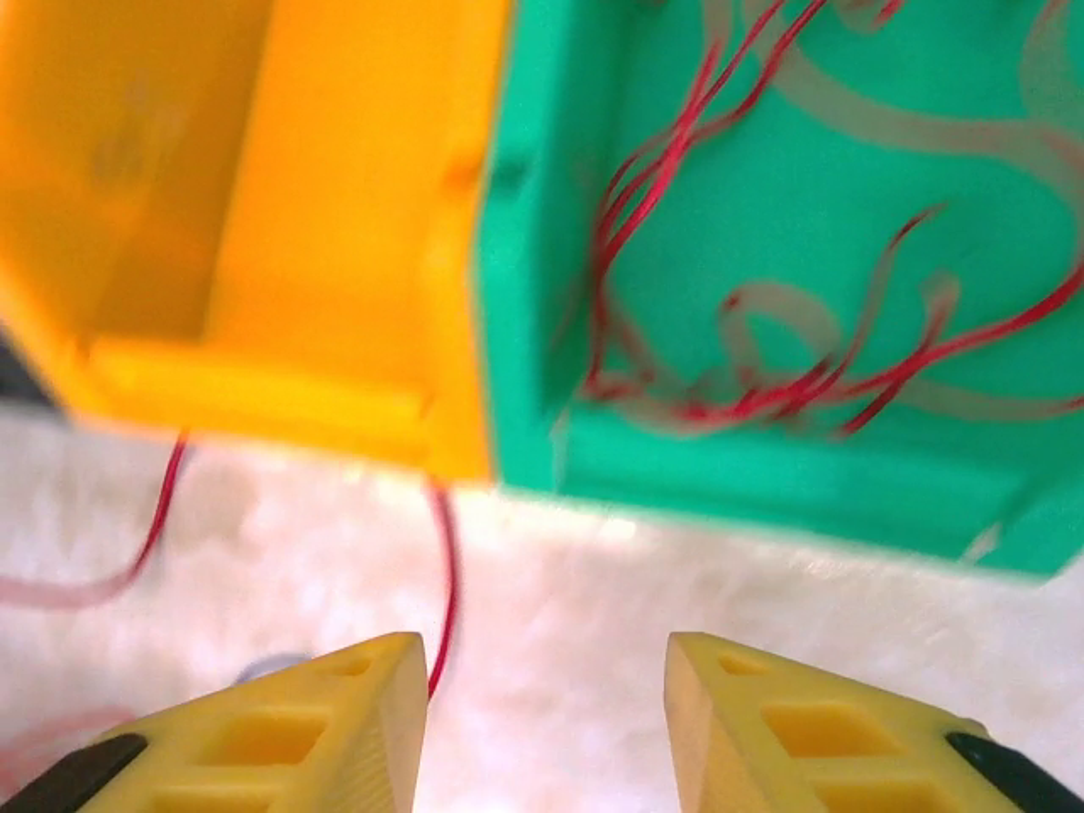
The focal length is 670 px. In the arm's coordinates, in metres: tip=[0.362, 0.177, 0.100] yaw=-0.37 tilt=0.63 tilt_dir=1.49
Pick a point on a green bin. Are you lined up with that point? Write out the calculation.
Green bin: pixel (559, 221)
Spot straight below the gripper: (611, 590)
Gap right in the image: about -0.003 m
Gap up in the image: about 0.079 m
Image right, in the arm's axes = (cos(yaw), sin(yaw)) = (cos(-0.37), sin(-0.37)) = (0.932, -0.362)
Image up, in the arm's axes = (-sin(yaw), cos(yaw)) = (0.362, 0.932)
Move = gap right * image right + gap up * image up = -0.003 * (0.932, -0.362) + 0.079 * (0.362, 0.932) = (0.026, 0.075) m
Goal = tip + move = (0.362, 0.177) + (0.026, 0.075) = (0.388, 0.252) m
Distance to move = sqrt(0.026^2 + 0.075^2) = 0.079 m
Lined up (within 0.02 m)? 0.079 >= 0.02, so no
